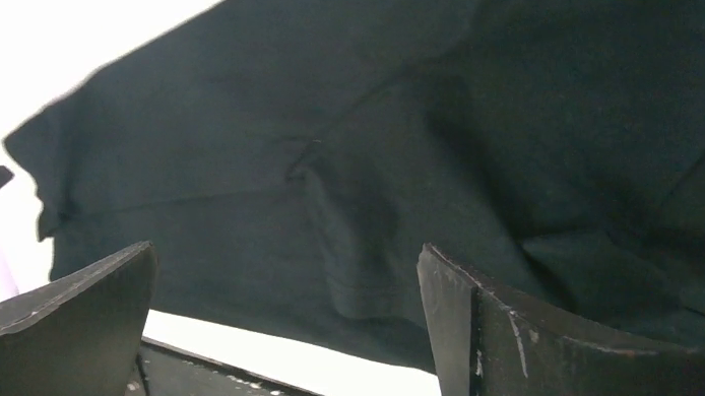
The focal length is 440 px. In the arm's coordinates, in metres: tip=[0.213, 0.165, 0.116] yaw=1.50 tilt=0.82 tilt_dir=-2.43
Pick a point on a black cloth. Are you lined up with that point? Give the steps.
Black cloth: pixel (469, 107)
Spot straight below the gripper: (400, 188)
Error right in the picture ≈ 0.029 m
Error up in the picture ≈ 0.042 m
Picture right, in the arm's axes = (cos(yaw), sin(yaw)) = (cos(1.50), sin(1.50)) = (0.071, 0.997)
Picture up, in the arm's axes = (-sin(yaw), cos(yaw)) = (-0.997, 0.071)
Move = error right · picture right + error up · picture up = 0.029 · (0.071, 0.997) + 0.042 · (-0.997, 0.071) = (-0.040, 0.032) m
New position = tip + move = (0.213, 0.165) + (-0.040, 0.032) = (0.173, 0.197) m
Length of the move = √((-0.040)² + 0.032²) = 0.051 m
Lined up (within 0.02 m)? 0.051 ≥ 0.02, so no
